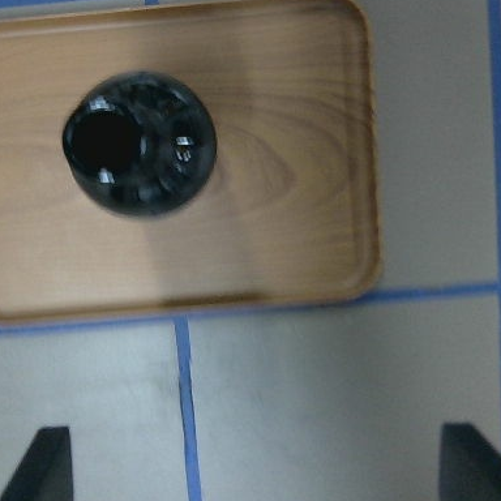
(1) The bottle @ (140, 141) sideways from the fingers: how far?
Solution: Roughly 0.043 meters to the left.
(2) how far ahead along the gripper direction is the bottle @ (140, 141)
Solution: Close to 0.132 meters.
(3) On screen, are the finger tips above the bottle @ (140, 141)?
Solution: No.
